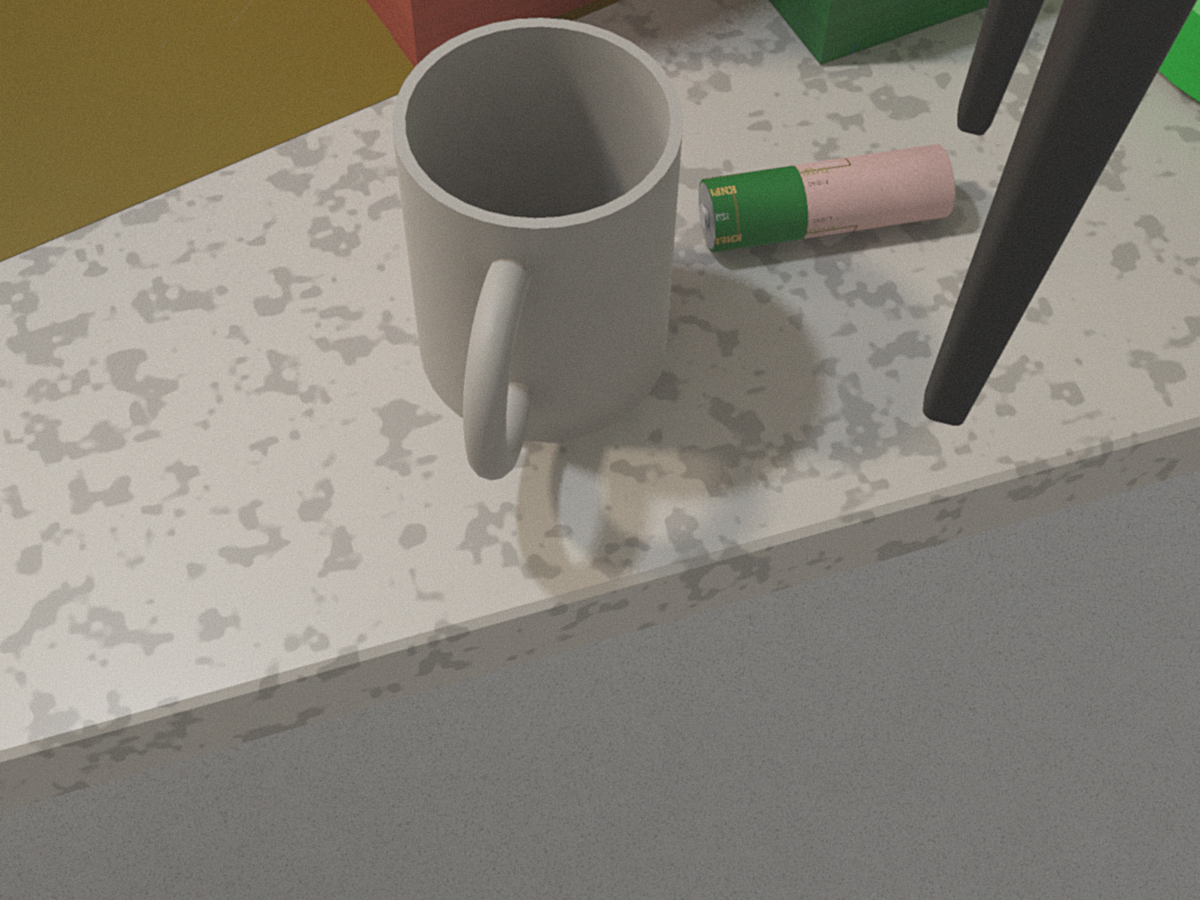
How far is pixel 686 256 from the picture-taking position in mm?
483

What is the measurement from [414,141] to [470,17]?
0.122 m

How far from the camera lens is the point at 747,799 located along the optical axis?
4.353 feet

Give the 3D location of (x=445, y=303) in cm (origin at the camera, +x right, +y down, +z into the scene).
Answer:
(-3.8, -3.6, 41.2)

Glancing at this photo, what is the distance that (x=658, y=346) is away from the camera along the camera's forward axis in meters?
0.445

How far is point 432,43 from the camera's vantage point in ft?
1.696

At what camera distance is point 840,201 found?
0.472 metres

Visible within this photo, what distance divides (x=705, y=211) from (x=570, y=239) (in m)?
0.102

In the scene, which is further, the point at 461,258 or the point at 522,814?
the point at 522,814

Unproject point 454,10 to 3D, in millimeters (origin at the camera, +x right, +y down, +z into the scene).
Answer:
(-44, -133, 512)

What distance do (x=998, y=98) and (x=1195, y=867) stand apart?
1170 mm

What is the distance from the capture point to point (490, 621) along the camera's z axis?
16.46 inches

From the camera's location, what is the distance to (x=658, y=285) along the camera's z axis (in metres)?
0.420

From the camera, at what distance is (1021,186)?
18.8cm

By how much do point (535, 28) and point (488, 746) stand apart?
3.277 ft

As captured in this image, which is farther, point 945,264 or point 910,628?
point 910,628

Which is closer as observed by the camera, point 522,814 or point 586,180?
point 586,180
